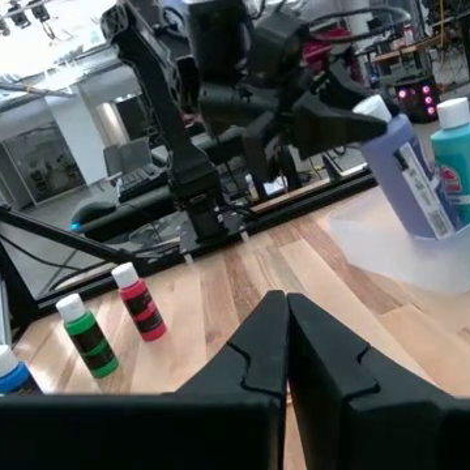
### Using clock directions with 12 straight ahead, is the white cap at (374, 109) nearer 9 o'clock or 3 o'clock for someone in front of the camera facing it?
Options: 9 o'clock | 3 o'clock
9 o'clock

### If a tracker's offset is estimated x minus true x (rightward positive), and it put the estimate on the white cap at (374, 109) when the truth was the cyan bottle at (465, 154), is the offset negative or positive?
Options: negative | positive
negative

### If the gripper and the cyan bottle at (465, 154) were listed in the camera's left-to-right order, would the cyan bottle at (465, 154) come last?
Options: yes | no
yes

